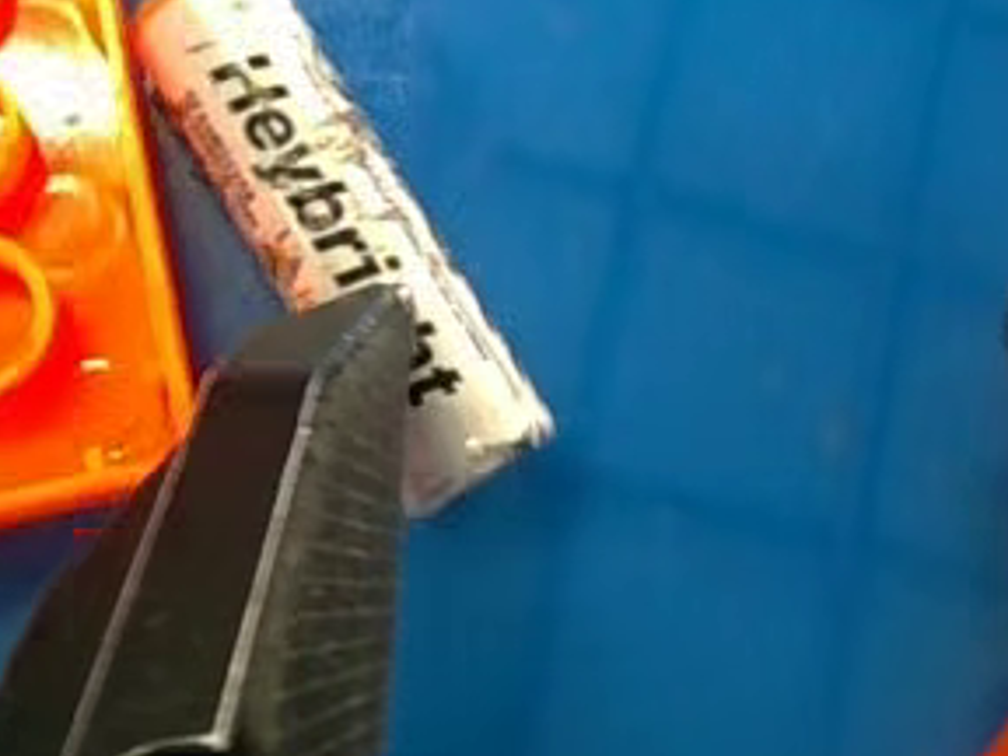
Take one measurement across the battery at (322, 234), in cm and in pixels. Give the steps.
Physical size ≈ 1.3 cm
Edges: (268, 268), (402, 185)
Size in the image = √((402 - 268)² + (268 - 185)²) = 158 px
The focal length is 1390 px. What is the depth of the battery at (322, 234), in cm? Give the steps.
Depth = focal length × physical size / size in the image = 1390 × 1.3 / 158 = 11.4 cm
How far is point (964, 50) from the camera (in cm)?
13.8
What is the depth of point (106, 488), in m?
0.104
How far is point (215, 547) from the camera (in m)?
0.069
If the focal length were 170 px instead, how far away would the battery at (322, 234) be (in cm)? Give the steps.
Depth = focal length × physical size / size in the image = 170 × 1.3 / 158 = 1.4 cm
